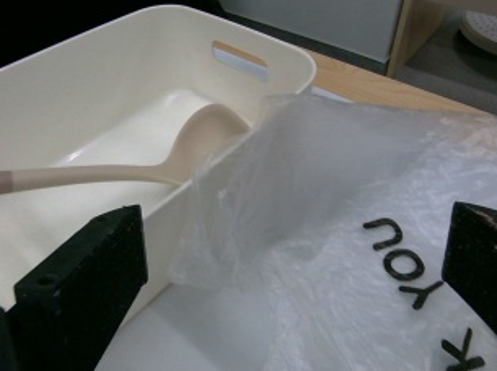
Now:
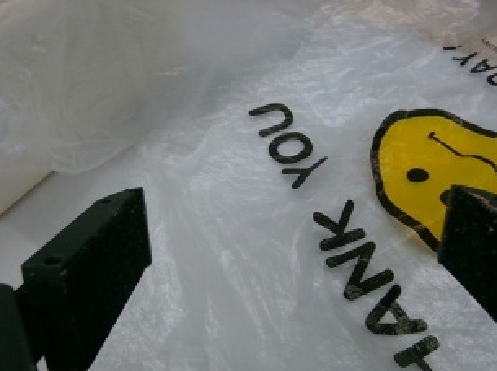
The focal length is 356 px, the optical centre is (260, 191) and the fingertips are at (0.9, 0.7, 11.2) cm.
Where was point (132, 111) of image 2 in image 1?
[269, 221]
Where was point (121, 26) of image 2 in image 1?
[280, 158]
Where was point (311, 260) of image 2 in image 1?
out of view
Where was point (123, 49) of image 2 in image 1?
[275, 174]
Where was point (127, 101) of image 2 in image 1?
[268, 214]
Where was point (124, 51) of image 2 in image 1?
[275, 174]
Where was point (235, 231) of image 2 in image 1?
[365, 346]
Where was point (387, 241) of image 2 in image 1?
out of view
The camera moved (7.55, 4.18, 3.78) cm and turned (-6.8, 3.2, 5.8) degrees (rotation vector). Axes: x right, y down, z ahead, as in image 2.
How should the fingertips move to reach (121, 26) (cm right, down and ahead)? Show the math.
Same point in image 1: (280, 158)
Lens distortion: small
Without the rotation = (280, 158) rotated by (6.8, -3.2, -5.8) degrees = (255, 114)
Shift in x = 255 − 121 = 134 px
Pixels from centre = 255 − 260 = -5 px
Depth = (focal length × move right − pixels from centre × move ahead) ÷ shift = (356 × 7.55 − (-5) × 3.78) ÷ 134 = (2687.8 − (-18.9)) ÷ 134 = 2706.7 ÷ 134 = 20.2 cm
Right of the camera ≈ -8.0 cm
Down from the camera ≈ -9.5 cm
Offset = (right, down, depth) − fingertips = (-8.0, -9.5, 20.2) − (0.9, 0.7, 11.2) = (-8.9, -10.2, 9.0) cm
Between the fingers? no
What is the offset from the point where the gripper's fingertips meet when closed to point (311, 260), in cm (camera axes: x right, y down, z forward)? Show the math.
Same point in image 1: out of view, so can't triangulate
Estimated depth ≈ 18.6 cm
Right of the camera = (x − centre x) × depth ÷ focal length = (311 − 260) × 18.6 ÷ 356 = 2.7 cm
Down from the camera = (y − centre y) × depth ÷ focal length = (260 − 191) × 18.6 ÷ 356 = 3.6 cm
Offset = (right, down, depth) − fingertips = (2.7, 3.6, 18.6) − (0.9, 0.7, 11.2) = (1.8, 2.9, 7.4) cm
Between the fingers? no
